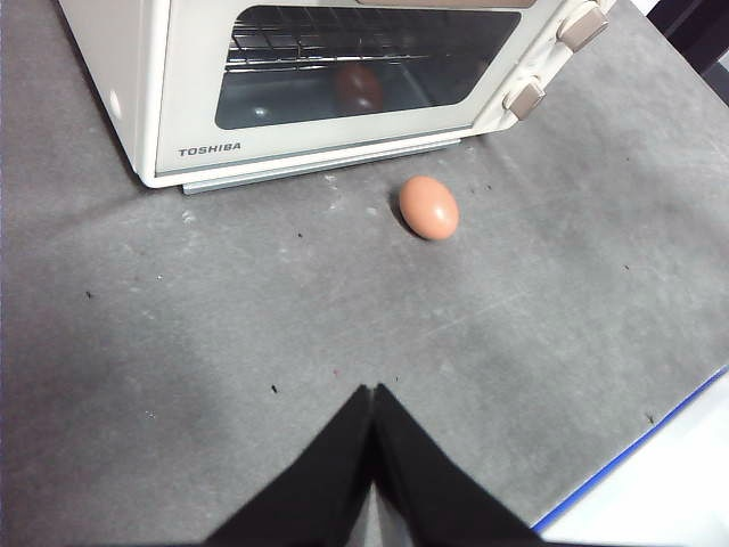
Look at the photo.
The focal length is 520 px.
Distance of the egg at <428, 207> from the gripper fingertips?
32.1 centimetres.
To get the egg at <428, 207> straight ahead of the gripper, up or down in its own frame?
Down.
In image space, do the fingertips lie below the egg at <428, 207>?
Yes.
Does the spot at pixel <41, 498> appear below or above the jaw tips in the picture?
Below.
